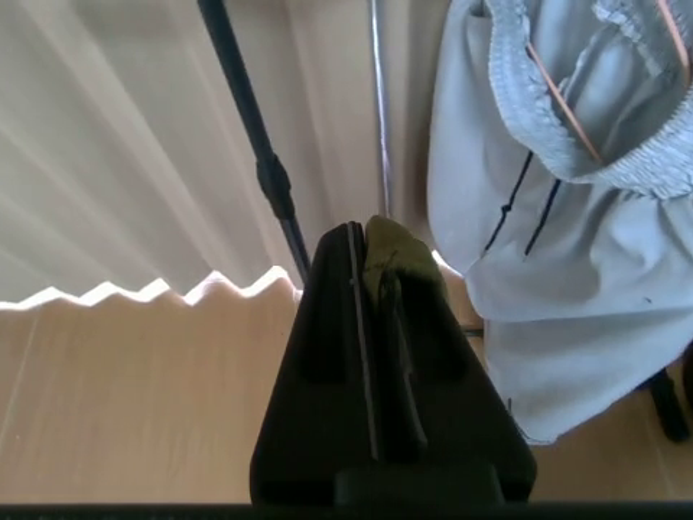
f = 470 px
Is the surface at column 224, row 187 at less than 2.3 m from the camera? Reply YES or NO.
YES

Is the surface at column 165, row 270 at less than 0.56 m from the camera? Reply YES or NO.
NO

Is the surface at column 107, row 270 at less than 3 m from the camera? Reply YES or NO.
YES

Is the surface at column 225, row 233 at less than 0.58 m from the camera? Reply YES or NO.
NO

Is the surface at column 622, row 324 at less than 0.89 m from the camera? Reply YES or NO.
YES

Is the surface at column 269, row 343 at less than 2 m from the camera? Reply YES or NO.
YES

